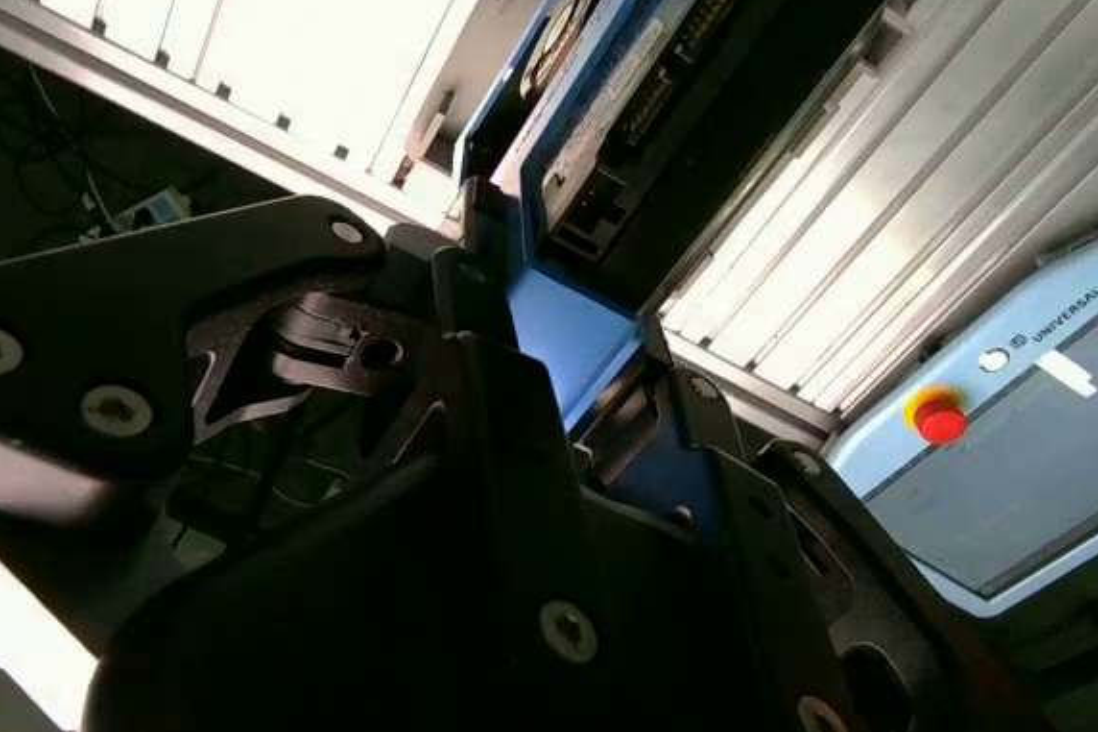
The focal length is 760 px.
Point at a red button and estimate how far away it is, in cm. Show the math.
Pixel: (941, 421)
Edge pixels: (931, 402), (951, 443)
Size in the image = sqrt((951 - 931)^2 + (443 - 402)^2) = 46 px
Physical size: about 3.0 cm
Distance from the camera = focal length * physical size / size in the image = 760 * 3.0 / 46 = 49.6 cm
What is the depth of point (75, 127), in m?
1.353
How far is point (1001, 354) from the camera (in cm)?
47.8
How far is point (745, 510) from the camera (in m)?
0.095
